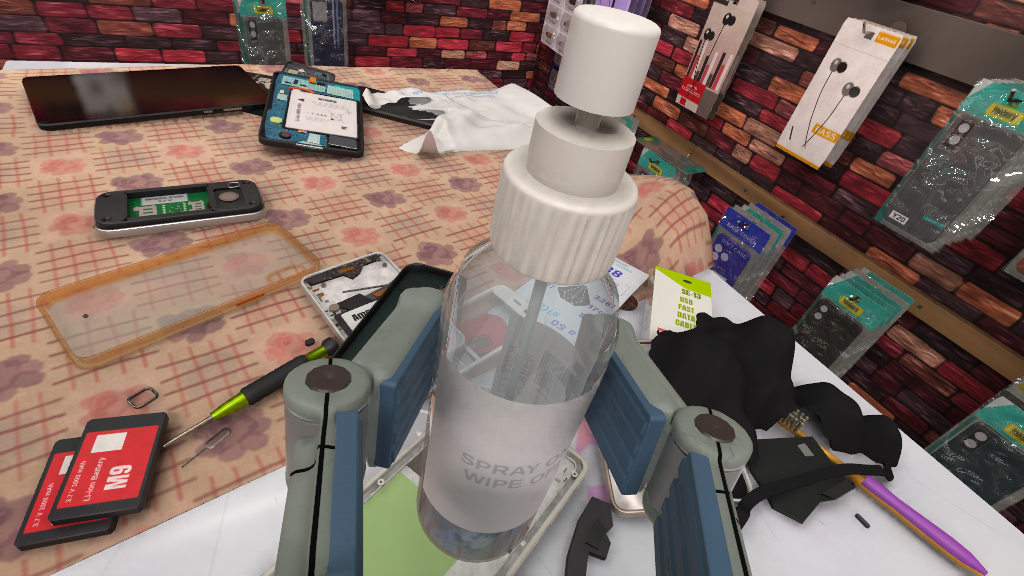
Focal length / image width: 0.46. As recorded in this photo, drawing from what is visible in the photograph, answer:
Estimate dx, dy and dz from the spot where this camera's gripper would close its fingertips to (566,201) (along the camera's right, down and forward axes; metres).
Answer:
(0.008, -0.032, -0.048)

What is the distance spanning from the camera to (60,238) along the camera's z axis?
1.176 ft

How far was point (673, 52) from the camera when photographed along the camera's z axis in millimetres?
1123

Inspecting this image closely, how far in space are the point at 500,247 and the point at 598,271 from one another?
0.02m

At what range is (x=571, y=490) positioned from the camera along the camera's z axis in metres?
0.27

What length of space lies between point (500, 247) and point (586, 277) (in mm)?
17

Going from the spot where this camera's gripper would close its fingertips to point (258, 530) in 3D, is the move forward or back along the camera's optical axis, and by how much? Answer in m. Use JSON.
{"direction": "forward", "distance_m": 0.111}

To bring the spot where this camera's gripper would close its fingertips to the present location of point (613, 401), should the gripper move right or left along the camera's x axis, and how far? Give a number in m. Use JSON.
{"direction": "right", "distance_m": 0.023}

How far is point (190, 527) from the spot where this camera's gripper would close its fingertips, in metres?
0.21

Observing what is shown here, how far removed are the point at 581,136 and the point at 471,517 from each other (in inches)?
4.06

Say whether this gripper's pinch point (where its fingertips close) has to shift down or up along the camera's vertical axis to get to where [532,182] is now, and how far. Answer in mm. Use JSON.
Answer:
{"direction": "up", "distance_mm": 36}

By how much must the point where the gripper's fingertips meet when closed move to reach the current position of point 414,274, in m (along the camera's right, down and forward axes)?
(-0.076, -0.029, 0.252)

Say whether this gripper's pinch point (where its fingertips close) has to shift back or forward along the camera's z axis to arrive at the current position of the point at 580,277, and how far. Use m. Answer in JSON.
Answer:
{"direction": "back", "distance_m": 0.039}

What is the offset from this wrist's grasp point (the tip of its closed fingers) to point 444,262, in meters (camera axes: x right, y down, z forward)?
(-0.059, -0.040, 0.293)

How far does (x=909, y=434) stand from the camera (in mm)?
852

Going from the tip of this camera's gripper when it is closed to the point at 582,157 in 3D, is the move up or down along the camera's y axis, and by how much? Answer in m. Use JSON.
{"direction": "up", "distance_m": 0.038}

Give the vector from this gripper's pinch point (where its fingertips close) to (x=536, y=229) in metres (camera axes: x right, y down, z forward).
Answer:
(0.004, -0.028, -0.044)

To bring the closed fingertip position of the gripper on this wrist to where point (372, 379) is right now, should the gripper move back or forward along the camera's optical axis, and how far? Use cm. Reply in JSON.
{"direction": "back", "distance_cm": 3.4}

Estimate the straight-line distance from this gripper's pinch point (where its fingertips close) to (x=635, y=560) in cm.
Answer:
19.5

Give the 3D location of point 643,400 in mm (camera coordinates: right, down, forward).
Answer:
(27, 23, 100)
